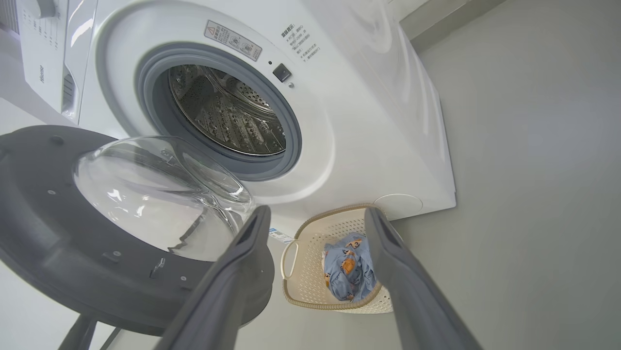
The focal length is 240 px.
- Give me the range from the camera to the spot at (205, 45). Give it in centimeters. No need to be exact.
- About 36 cm
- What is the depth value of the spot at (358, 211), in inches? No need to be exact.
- About 23 in
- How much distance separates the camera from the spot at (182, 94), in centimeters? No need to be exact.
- About 60 cm
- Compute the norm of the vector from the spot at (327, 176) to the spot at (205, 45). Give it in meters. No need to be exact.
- About 0.32 m
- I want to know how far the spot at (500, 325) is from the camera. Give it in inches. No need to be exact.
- About 16 in
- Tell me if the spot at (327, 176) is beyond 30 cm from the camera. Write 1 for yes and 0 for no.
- 1
